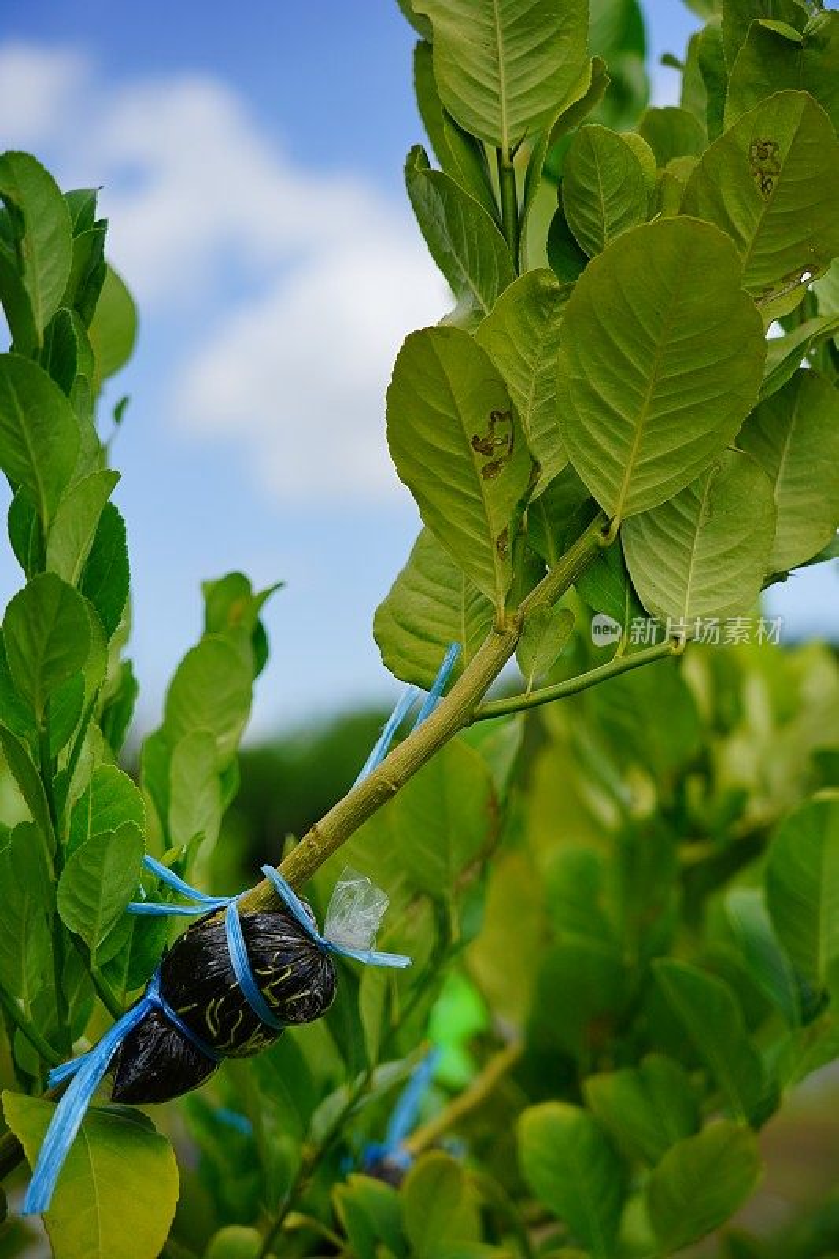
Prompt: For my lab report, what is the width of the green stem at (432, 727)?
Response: 0.010 meters

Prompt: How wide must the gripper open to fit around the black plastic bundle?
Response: 0.047 meters

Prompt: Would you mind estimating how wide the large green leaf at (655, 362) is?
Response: 0.069 meters

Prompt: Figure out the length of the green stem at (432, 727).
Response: 0.181 meters

